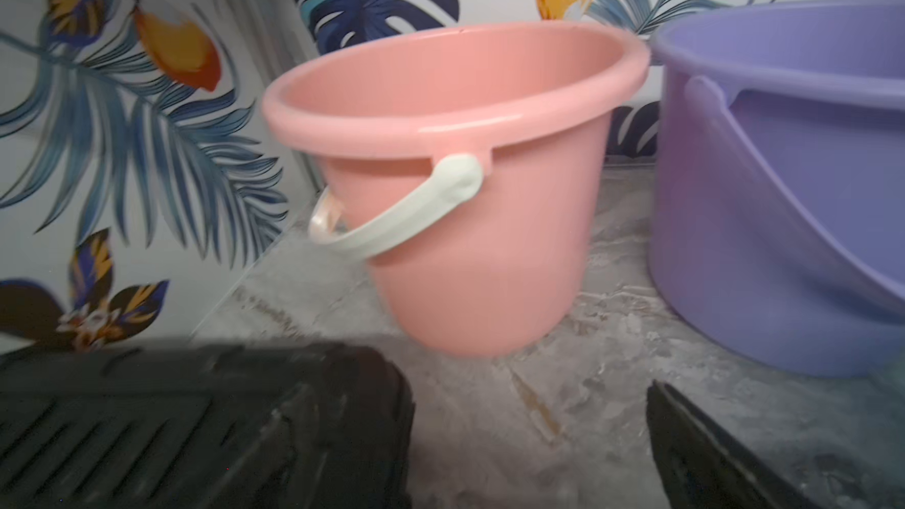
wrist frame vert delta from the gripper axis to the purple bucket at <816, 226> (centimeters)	up: 2.4
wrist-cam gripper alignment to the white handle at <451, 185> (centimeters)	left: 1.2; up: 4.2
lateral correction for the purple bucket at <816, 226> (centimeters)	right: 13.0
